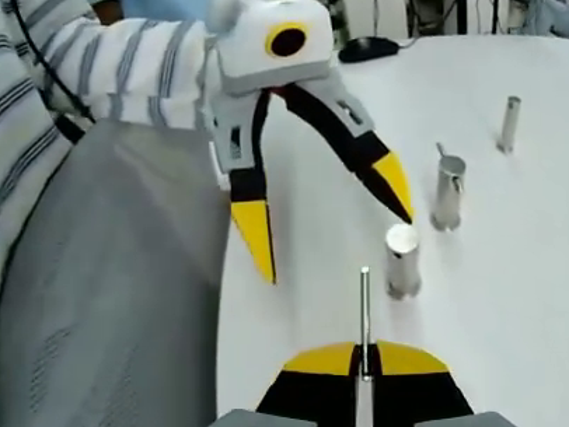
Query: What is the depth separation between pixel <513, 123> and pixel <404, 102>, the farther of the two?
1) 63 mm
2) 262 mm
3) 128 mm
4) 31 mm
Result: 3) 128 mm
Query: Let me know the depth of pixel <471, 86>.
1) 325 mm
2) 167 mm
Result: 1) 325 mm
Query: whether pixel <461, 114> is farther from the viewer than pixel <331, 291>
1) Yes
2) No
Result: 1) Yes
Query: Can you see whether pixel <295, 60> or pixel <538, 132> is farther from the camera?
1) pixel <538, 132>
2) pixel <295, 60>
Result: 1) pixel <538, 132>
